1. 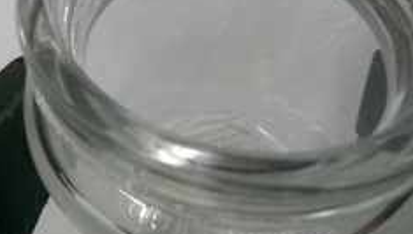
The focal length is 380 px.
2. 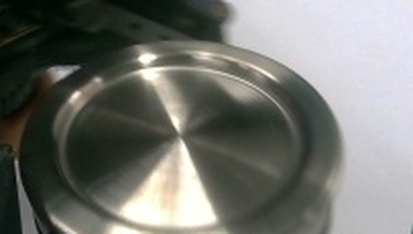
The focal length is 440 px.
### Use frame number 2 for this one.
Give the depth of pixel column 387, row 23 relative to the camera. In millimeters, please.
roughly 368 millimetres

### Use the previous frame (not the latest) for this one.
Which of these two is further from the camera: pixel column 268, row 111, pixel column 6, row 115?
pixel column 268, row 111

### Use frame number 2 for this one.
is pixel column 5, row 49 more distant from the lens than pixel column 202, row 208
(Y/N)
Y

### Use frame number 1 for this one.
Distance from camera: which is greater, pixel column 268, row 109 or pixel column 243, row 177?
pixel column 268, row 109

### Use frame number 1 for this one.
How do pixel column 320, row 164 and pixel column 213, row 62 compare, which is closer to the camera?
pixel column 320, row 164

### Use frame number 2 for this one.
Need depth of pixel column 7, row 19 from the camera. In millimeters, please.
roughly 119 millimetres

